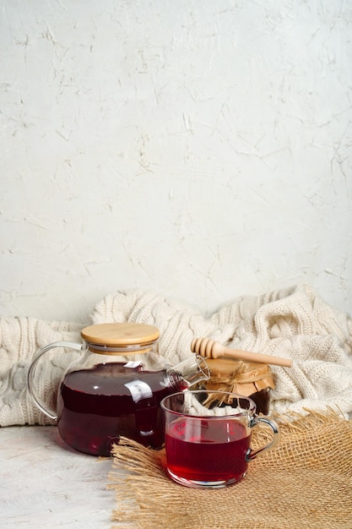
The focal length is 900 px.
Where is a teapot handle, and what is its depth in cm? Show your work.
Location: (34, 370)
Opposite edges: (35, 404), (57, 341)
Size in the image = sqrt((57 - 35)^2 + (404 - 341)^2) = 67 px
Physical size: about 8.2 cm
Distance = focal length * physical size / size in the image = 900 * 8.2 / 67 = 110.1 cm
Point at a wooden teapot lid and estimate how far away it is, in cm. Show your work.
Location: (121, 335)
Opposite edges: (81, 335), (159, 335)
Size in the image = 159 - 81 = 78 px
Physical size: about 9.4 cm
Distance = focal length * physical size / size in the image = 900 * 9.4 / 78 = 108.5 cm
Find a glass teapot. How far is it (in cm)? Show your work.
Location: (114, 387)
Opposite edges: (46, 414), (197, 355)
Size in the image = sqrt((197 - 46)^2 + (414 - 355)^2) = 162 px
Physical size: about 19.4 cm
Distance = focal length * physical size / size in the image = 900 * 19.4 / 162 = 107.8 cm
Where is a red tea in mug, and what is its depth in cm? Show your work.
Location: (207, 449)
Opposite edges: (165, 445), (246, 452)
Size in the image = sqrt((246 - 165)^2 + (452 - 445)^2) = 81 px
Physical size: about 8.9 cm
Distance = focal length * physical size / size in the image = 900 * 8.9 / 81 = 98.9 cm
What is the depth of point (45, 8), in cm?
136.6
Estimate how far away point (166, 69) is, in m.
1.37
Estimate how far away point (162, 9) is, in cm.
136.1
